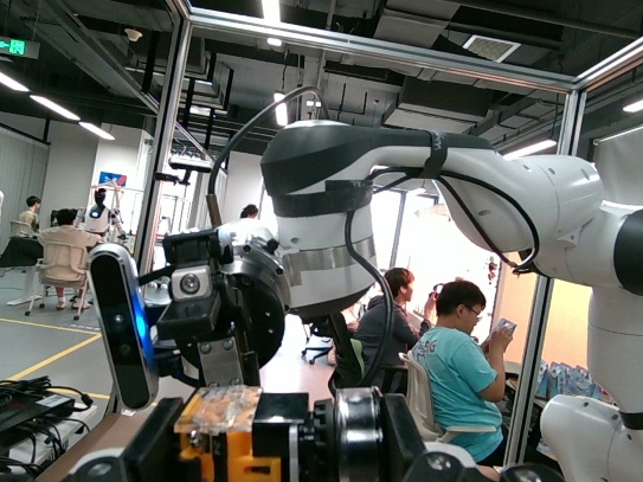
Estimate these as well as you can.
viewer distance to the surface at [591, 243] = 20 inches
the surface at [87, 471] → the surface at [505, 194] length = 17 inches
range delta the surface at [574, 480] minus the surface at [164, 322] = 17 inches
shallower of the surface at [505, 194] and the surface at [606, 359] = the surface at [505, 194]
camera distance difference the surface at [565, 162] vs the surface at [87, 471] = 15 inches
